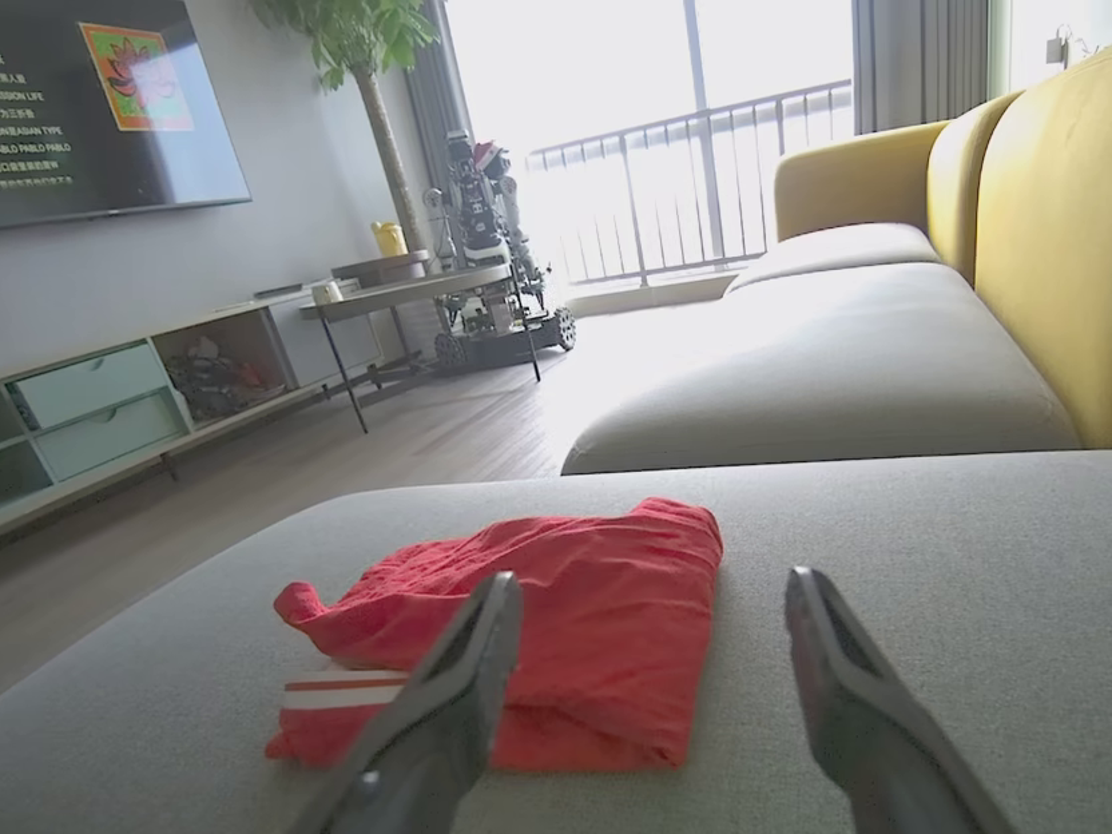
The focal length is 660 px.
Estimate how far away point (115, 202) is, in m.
2.142
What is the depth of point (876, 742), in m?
0.075
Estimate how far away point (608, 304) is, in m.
3.722
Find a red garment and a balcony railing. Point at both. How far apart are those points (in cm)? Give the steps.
Red garment: pixel (615, 572), depth ≈ 30.7 cm
Balcony railing: pixel (650, 191), depth ≈ 361.8 cm
Gap in the image plane ≈ 161.2 cm
Depth gap = 361.8 - 30.7 = 331.1 cm
Distance = √(gap in the image plane² + depth gap²) = √(161.2² + 331.1²) = 368.3 cm
